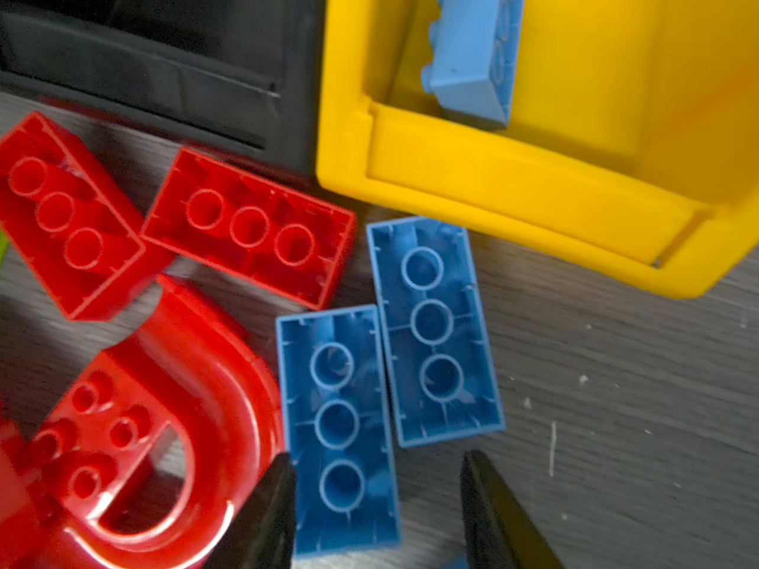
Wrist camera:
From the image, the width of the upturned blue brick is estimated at 1.2 inches.
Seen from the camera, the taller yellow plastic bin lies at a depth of 4.4 inches.
